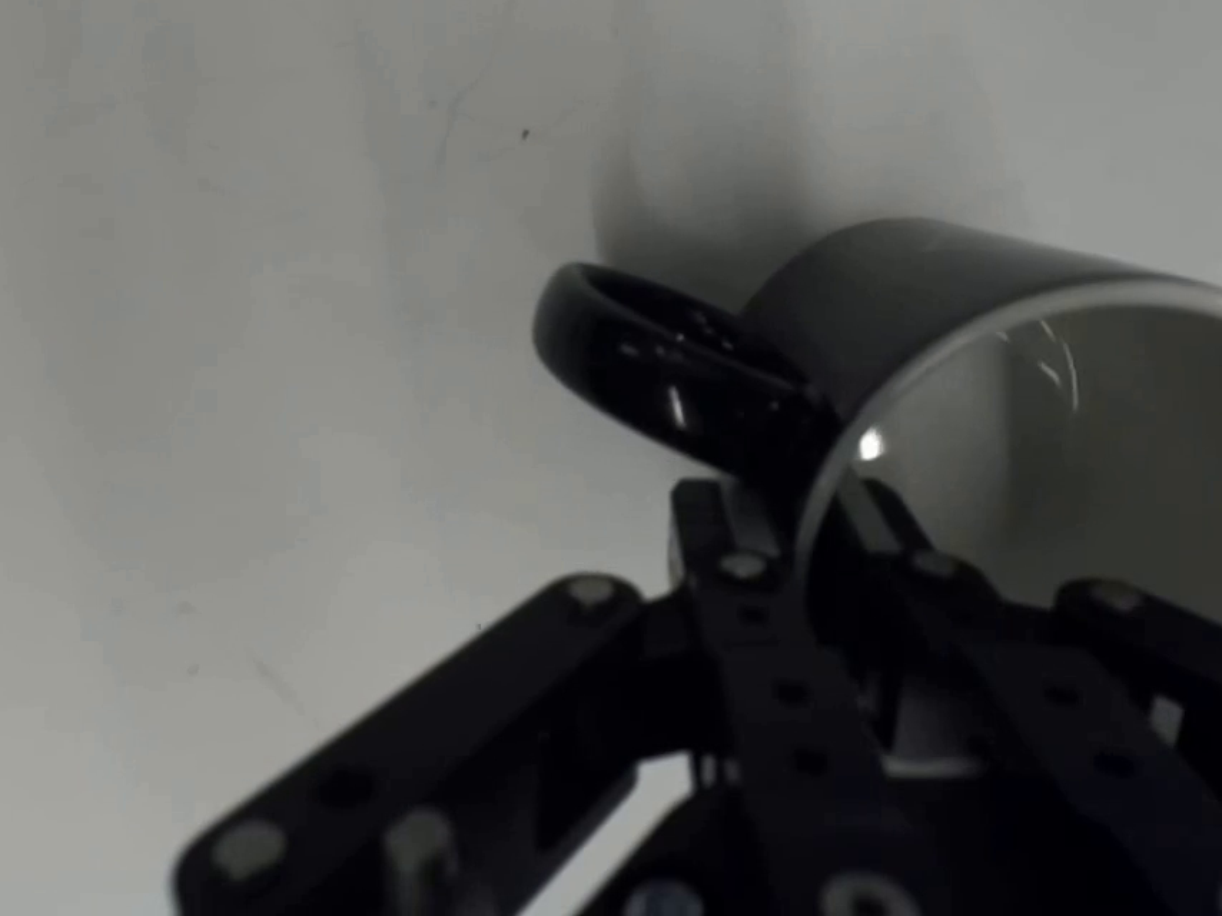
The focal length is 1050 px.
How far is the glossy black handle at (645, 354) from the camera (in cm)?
16.0
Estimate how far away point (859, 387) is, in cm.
14.3
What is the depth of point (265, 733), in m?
0.26
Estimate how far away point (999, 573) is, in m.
0.23
